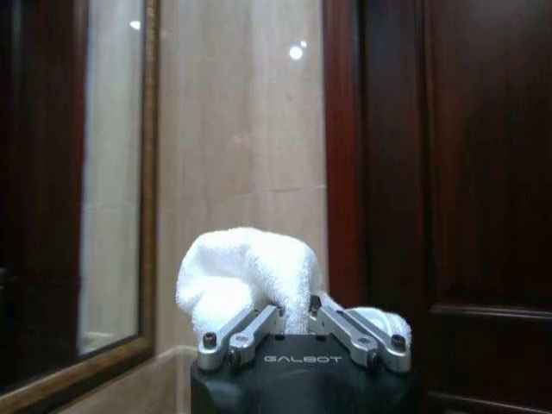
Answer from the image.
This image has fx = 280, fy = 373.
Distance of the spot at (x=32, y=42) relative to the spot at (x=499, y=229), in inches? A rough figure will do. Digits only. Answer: 63
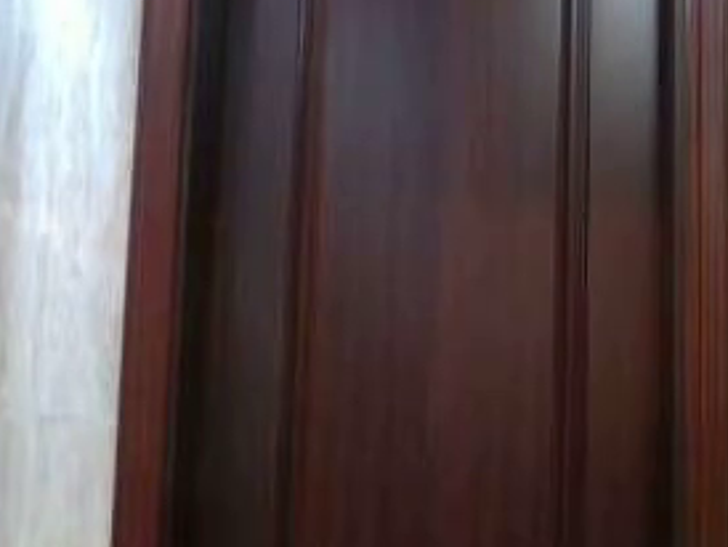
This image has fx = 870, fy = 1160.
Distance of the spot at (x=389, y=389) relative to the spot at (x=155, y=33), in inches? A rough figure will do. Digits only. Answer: 19
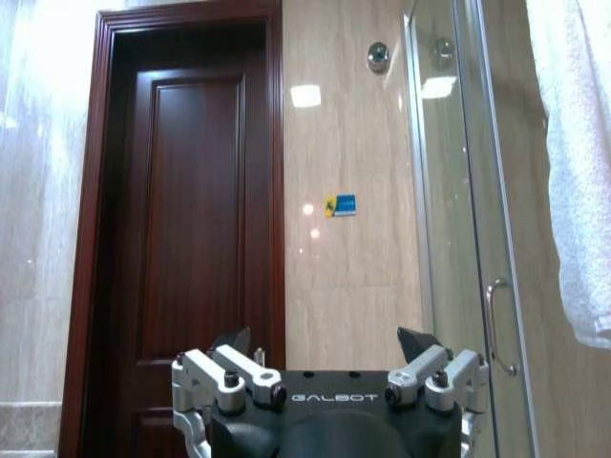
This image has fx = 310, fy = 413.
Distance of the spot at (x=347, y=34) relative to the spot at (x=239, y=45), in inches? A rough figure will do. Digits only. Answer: 18
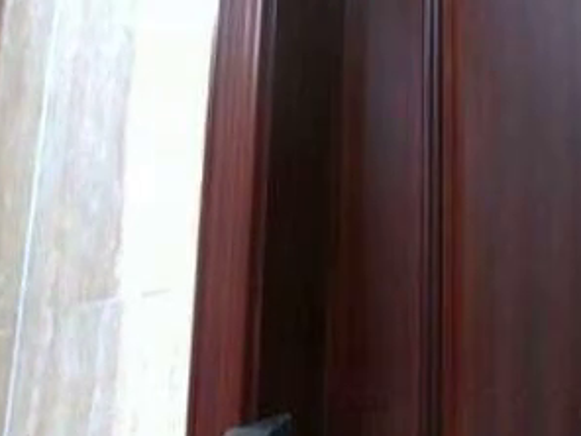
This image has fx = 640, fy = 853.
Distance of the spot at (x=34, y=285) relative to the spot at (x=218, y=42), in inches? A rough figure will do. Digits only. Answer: 16
